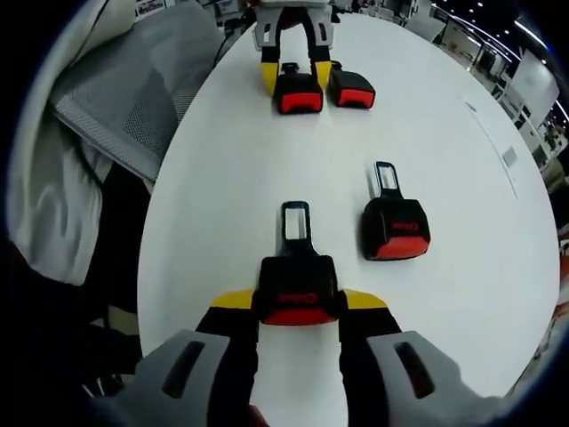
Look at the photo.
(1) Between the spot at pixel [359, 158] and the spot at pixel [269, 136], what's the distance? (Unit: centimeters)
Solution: 9.6 cm
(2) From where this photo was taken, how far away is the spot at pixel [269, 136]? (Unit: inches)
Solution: 7.4 in
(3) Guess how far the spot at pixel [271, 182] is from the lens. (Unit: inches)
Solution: 6.5 in
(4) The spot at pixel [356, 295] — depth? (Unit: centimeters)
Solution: 9.6 cm
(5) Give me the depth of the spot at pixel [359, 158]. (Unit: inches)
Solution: 6.9 in
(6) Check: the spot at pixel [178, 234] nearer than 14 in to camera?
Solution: yes
